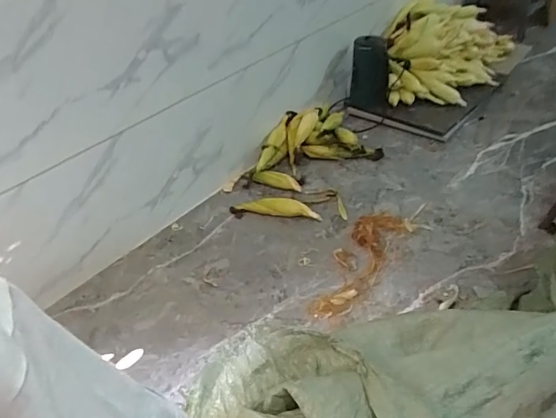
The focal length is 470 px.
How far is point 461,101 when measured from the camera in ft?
6.91

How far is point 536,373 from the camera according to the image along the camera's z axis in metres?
0.69

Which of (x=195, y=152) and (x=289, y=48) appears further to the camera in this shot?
(x=289, y=48)

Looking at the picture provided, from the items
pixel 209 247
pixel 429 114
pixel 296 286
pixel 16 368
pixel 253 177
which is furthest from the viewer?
pixel 429 114

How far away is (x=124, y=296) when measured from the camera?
1.41m

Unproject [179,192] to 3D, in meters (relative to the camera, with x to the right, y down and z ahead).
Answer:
(-0.350, -0.059, 1.649)

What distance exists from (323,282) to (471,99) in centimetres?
141.5

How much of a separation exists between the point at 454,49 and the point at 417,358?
1.87 meters

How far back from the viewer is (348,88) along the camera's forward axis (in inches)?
86.20

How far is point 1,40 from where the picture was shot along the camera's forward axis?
109.2 centimetres

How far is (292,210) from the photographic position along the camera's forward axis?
5.386 feet

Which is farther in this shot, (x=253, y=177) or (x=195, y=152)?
(x=253, y=177)

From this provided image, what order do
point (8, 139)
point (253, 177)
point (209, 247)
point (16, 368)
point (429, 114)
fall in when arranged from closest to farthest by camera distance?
point (16, 368), point (8, 139), point (209, 247), point (253, 177), point (429, 114)

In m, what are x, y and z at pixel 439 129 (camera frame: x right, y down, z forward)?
(0.709, -0.349, 2.040)

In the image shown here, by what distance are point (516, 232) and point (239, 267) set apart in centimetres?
88.6

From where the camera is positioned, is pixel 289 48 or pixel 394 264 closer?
pixel 394 264

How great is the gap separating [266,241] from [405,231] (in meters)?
0.47

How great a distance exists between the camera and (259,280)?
1.42 m

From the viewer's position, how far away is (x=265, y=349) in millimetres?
783

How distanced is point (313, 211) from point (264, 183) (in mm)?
287

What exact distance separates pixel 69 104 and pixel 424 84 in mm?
1507

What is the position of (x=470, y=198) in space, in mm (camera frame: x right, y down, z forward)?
(680, -37, 1644)

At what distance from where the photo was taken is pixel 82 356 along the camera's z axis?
26.8 cm
